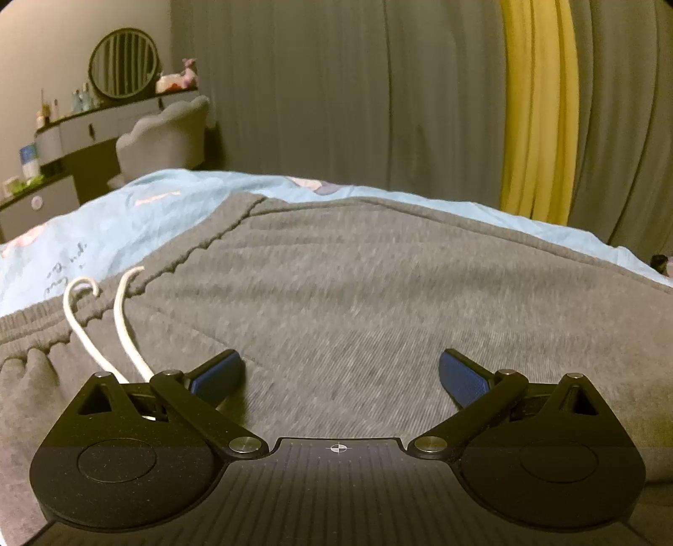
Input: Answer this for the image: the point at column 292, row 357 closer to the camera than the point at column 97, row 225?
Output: Yes
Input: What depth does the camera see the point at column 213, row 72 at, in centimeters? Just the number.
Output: 118.2
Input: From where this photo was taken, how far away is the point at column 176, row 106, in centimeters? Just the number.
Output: 100.4
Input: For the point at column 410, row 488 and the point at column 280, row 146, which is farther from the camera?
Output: point at column 280, row 146
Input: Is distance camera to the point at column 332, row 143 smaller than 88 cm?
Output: No
